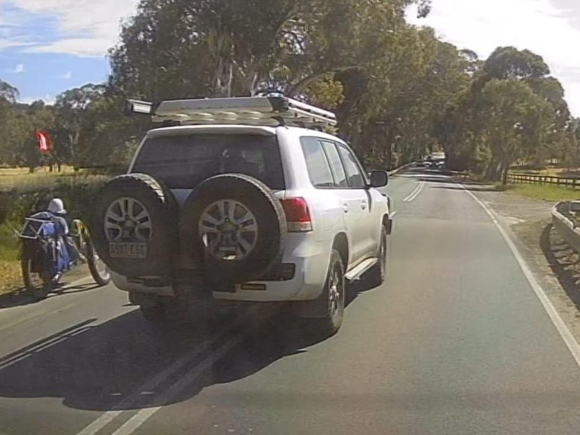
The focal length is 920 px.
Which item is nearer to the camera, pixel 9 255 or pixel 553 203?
pixel 9 255

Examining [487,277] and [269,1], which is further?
[269,1]

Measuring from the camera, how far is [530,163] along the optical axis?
254 ft

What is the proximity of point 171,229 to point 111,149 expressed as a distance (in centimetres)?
3933

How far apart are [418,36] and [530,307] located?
36411 mm

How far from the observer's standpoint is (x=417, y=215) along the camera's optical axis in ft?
85.9

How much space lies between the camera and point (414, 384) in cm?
708

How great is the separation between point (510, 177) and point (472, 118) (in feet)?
17.7

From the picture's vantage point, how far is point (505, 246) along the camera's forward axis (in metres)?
17.7

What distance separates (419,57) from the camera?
46026 mm

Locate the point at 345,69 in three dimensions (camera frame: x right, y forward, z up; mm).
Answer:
(2344, 39190, 6290)

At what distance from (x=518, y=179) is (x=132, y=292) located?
5770cm

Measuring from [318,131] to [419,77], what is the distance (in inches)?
1993

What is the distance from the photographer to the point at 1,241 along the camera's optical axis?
1552 centimetres

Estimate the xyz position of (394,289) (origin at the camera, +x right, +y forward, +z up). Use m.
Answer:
(1.34, 11.82, -0.92)

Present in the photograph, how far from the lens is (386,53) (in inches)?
1529

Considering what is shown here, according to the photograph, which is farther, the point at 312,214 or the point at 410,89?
the point at 410,89

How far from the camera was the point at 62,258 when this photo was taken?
11542mm

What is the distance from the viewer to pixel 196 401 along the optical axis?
21.7 feet

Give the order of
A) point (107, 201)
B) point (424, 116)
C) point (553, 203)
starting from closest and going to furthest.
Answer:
1. point (107, 201)
2. point (553, 203)
3. point (424, 116)

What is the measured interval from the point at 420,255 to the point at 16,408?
10302 mm

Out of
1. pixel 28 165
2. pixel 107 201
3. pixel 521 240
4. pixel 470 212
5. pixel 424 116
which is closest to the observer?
pixel 107 201

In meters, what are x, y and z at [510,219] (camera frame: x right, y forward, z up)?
(6.26, 26.26, -0.06)
